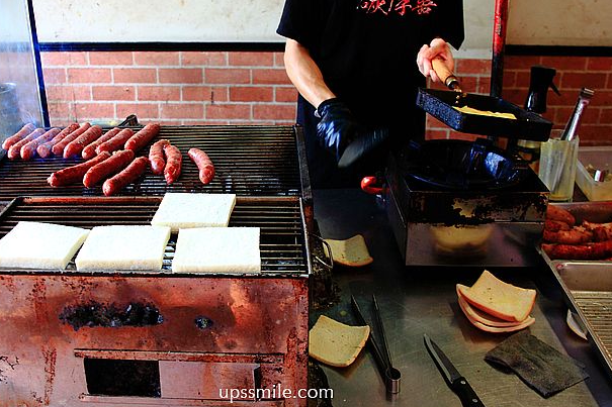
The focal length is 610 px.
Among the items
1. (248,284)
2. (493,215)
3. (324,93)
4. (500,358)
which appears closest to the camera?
(248,284)

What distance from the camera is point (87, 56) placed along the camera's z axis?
13.4ft

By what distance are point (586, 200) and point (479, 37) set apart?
1669 mm

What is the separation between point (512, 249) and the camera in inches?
82.3

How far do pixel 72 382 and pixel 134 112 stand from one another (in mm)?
3171

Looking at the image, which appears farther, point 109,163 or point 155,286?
point 109,163

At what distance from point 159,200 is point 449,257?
0.98 meters

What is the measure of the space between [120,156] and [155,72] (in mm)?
2256

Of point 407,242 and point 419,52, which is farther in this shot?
point 419,52

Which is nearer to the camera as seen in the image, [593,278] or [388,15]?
[593,278]

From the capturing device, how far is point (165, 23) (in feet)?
13.3

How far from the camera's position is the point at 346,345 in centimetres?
174

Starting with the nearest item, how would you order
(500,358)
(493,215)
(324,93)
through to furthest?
(500,358) → (493,215) → (324,93)

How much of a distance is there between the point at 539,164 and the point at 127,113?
9.20 feet

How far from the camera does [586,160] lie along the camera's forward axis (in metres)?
3.29

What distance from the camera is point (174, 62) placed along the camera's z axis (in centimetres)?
414

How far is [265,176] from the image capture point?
2043 mm

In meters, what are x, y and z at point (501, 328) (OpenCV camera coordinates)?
(0.58, 0.37, 1.83)

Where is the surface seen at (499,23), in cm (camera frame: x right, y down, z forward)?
(99, -93, 315)

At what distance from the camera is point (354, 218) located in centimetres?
249

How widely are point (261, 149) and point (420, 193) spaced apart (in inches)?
25.7

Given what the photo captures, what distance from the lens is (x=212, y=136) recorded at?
97.8 inches

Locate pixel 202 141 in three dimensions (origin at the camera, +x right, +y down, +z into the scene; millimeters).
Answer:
(-419, -251, 2432)
